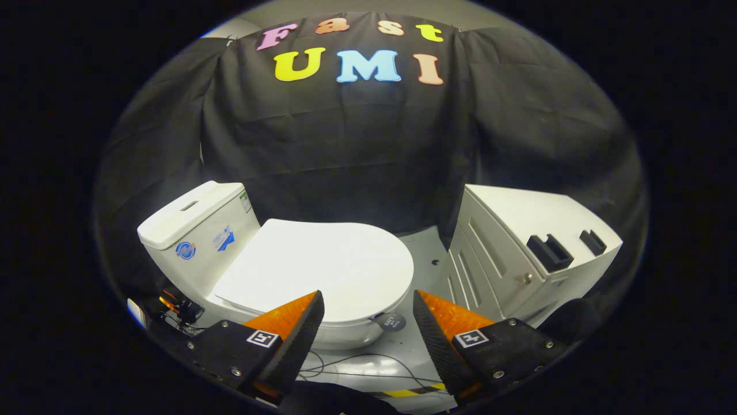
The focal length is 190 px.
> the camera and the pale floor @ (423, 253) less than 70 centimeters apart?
no
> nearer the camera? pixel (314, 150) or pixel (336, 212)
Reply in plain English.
Closer: pixel (314, 150)
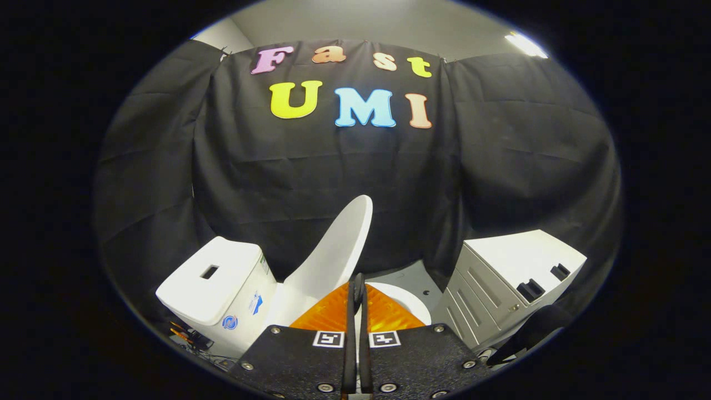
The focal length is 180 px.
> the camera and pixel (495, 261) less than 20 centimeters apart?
no
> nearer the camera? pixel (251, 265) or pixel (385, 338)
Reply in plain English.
Closer: pixel (385, 338)
